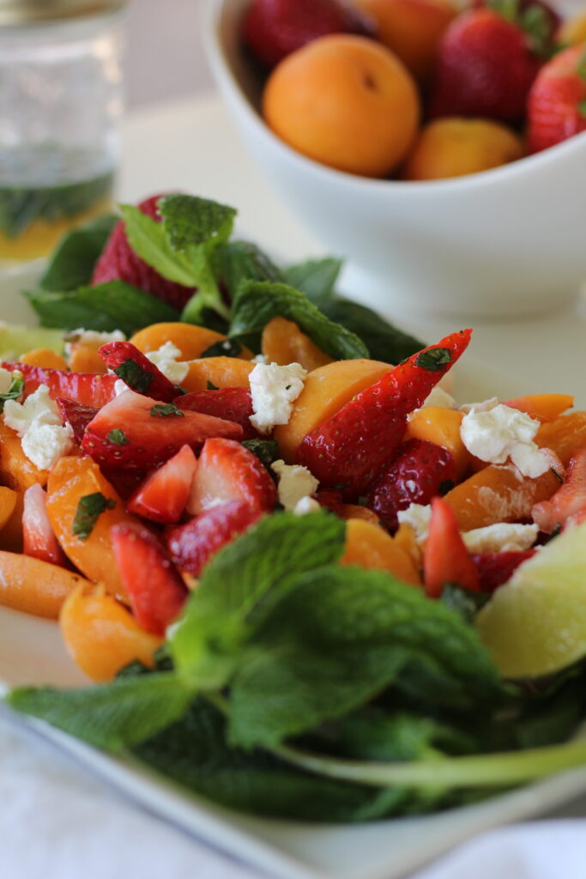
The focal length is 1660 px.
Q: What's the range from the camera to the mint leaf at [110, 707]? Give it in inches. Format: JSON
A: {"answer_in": 12.0}
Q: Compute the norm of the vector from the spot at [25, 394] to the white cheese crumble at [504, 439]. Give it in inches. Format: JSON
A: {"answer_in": 4.6}
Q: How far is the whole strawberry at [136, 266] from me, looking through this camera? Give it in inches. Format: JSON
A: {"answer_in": 18.4}
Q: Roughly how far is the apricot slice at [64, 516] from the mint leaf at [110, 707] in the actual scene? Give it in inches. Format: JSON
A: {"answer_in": 2.5}
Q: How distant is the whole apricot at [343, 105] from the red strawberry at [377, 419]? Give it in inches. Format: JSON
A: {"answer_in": 6.4}
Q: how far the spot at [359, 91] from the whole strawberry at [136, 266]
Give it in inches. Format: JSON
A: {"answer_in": 3.5}
